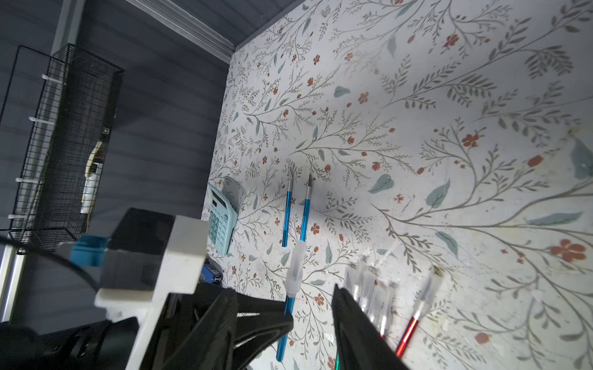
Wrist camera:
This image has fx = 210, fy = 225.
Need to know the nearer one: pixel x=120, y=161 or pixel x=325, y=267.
pixel x=325, y=267
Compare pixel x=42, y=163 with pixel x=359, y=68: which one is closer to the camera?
pixel x=359, y=68
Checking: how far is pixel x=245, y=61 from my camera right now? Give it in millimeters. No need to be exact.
607
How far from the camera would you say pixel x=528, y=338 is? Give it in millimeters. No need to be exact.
165
